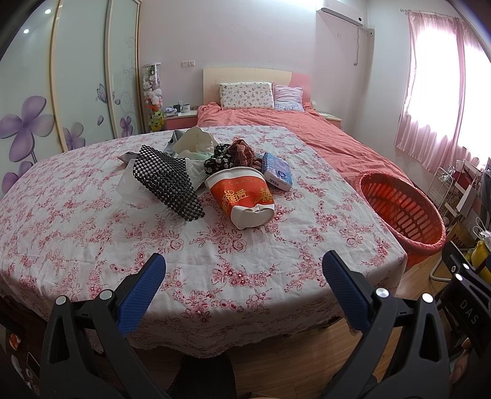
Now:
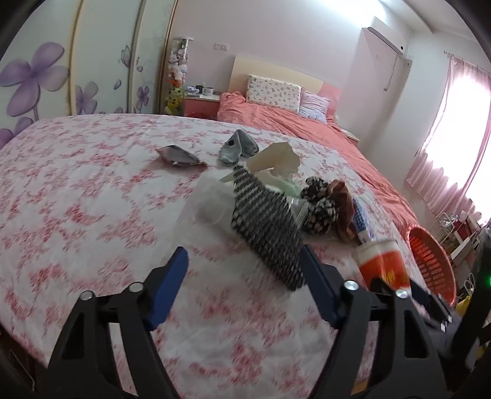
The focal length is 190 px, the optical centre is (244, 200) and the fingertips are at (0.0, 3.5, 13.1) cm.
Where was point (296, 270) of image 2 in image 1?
[193, 206]
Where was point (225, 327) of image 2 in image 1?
[136, 242]
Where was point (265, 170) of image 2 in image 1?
[185, 150]
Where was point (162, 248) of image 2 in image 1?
[114, 208]
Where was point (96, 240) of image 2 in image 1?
[79, 212]
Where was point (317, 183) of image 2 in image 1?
[221, 147]
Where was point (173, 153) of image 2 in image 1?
[130, 157]
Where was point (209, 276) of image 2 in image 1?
[135, 217]
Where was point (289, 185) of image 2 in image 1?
[203, 155]
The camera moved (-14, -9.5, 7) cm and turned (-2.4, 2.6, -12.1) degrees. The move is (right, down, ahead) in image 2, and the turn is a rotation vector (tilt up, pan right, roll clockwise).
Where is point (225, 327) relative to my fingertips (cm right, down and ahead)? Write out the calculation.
Same point in image 1: (136, 242)
Lens distortion: too large to triangulate
Depth ≈ 13.6 cm
Right of the camera ≈ -1.7 cm
Down from the camera ≈ 10.9 cm
From the fingertips = (right, down, depth) - fingertips = (-1.7, 10.9, 13.6) - (0.0, 3.5, 13.1) = (-1.7, 7.4, 0.5) cm
Between the fingers? no
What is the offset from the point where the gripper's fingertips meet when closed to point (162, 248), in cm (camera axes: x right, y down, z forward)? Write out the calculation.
Same point in image 1: (114, 208)
Lens distortion: too large to triangulate
Depth ≈ 18.0 cm
Right of the camera ≈ -8.5 cm
Down from the camera ≈ 5.0 cm
From the fingertips = (right, down, depth) - fingertips = (-8.5, 5.0, 18.0) - (0.0, 3.5, 13.1) = (-8.5, 1.5, 4.9) cm
Between the fingers? no
